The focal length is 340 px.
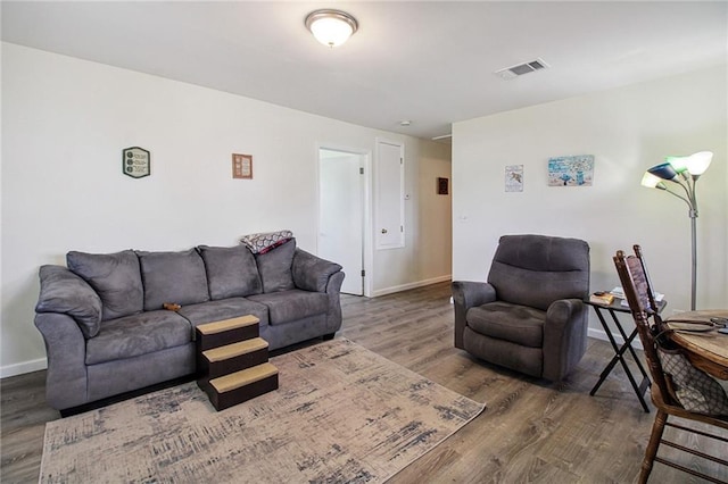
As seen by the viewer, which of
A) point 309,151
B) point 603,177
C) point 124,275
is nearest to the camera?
point 124,275

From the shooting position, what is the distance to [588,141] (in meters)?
3.55

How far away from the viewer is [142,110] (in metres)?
3.12

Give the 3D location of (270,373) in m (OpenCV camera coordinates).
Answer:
(-0.66, 0.92, 2.41)

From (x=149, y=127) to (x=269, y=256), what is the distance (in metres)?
1.62

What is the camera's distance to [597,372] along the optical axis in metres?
2.75

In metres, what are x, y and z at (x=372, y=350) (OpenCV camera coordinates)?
(0.08, 1.00, 3.17)

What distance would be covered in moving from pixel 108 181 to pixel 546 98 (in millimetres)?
4366

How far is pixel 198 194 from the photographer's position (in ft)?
11.4

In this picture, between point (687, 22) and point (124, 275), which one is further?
point (124, 275)

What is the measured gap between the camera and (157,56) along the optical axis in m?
2.74

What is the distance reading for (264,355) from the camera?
8.30 feet

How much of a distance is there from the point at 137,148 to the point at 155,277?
1.19 m

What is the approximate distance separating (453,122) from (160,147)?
354 centimetres

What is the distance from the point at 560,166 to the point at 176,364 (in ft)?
13.5

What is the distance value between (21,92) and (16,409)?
2279 millimetres

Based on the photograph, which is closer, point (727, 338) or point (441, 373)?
point (727, 338)

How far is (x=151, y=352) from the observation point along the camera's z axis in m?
2.38

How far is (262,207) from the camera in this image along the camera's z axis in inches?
156

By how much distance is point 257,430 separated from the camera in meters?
2.01

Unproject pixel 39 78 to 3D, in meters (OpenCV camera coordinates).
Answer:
(-2.52, -1.27, 2.67)

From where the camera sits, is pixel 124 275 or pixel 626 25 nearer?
pixel 626 25

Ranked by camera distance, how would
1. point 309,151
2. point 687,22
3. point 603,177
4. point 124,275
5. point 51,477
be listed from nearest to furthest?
point 51,477
point 687,22
point 124,275
point 603,177
point 309,151
